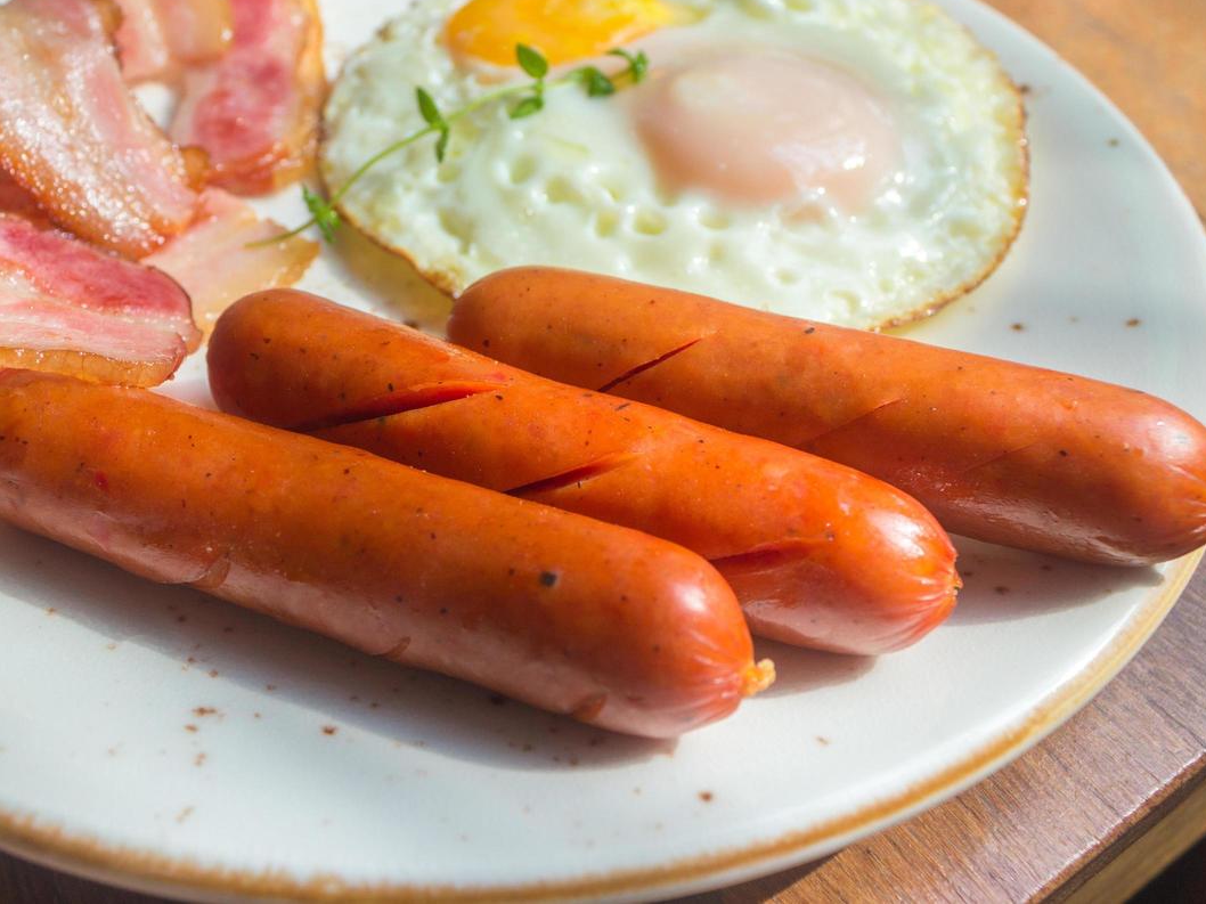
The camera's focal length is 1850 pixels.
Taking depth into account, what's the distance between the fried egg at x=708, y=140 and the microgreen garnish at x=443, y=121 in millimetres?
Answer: 46 millimetres
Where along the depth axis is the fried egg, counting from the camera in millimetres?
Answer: 312 millimetres
